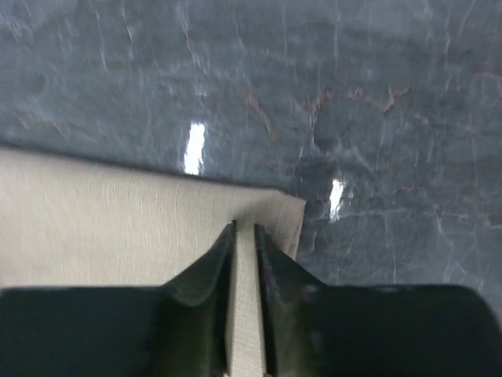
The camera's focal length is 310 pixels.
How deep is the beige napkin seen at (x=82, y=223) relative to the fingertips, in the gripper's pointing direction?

18 millimeters.

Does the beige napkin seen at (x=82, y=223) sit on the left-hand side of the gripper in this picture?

Yep.

